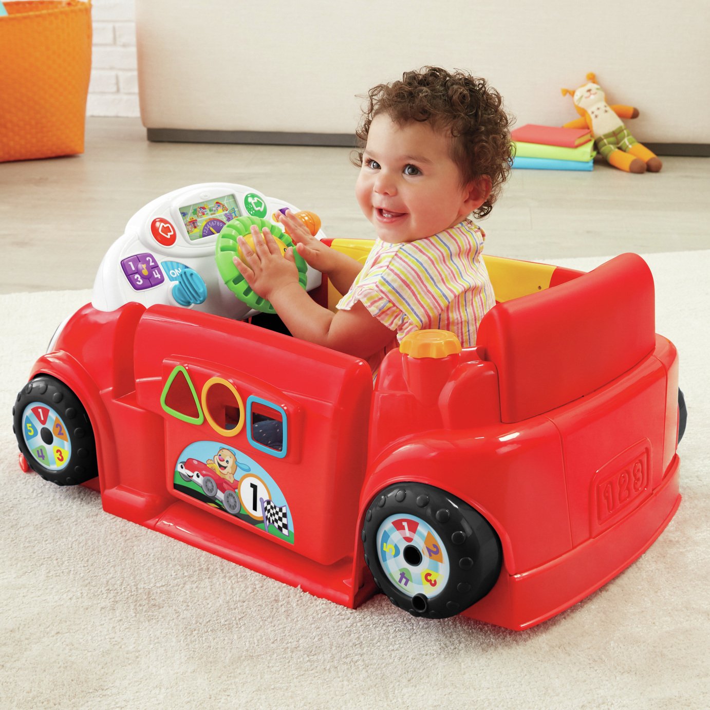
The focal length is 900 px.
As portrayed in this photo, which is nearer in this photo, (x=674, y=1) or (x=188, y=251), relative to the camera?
(x=188, y=251)

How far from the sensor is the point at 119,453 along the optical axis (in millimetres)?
926

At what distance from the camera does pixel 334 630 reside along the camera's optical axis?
77 cm

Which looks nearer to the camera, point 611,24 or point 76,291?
point 76,291

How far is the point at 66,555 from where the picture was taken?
2.86ft

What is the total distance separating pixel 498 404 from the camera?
0.72 meters

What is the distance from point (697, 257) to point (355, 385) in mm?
1143

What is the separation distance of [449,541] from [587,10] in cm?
199

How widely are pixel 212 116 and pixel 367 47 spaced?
468mm

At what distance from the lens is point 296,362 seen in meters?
0.77

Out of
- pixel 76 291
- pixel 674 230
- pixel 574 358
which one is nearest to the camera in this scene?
pixel 574 358

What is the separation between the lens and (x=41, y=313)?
55.8 inches

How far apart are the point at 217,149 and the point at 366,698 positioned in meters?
1.99

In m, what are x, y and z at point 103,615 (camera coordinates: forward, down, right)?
(0.79, 0.23, -0.22)

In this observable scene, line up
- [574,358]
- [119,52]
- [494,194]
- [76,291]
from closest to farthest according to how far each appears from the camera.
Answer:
[574,358]
[494,194]
[76,291]
[119,52]

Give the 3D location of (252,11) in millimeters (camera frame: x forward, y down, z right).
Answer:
(2377, -905, -270)

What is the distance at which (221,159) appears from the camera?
237 cm

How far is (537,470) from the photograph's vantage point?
71cm

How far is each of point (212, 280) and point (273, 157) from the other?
4.88 feet

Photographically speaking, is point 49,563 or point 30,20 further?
point 30,20

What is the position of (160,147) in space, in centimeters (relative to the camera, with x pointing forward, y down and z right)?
(249, -57, -54)

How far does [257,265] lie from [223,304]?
74 millimetres

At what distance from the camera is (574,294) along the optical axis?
745mm
